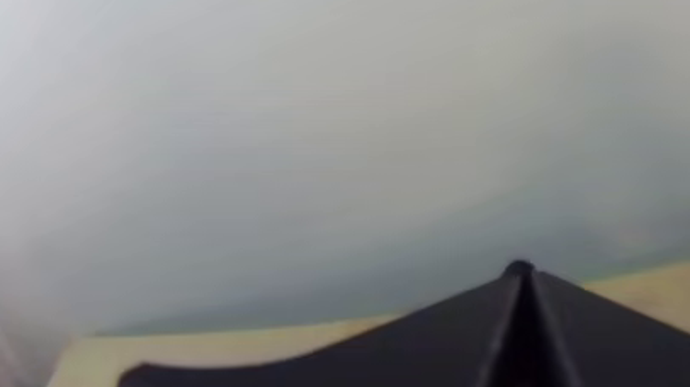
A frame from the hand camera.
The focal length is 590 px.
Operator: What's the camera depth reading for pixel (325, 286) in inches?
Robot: 27.6
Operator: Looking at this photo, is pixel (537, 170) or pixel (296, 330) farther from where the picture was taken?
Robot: pixel (296, 330)
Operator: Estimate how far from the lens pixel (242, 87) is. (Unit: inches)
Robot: 22.4
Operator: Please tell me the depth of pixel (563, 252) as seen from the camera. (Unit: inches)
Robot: 23.2
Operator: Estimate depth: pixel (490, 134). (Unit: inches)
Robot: 20.9
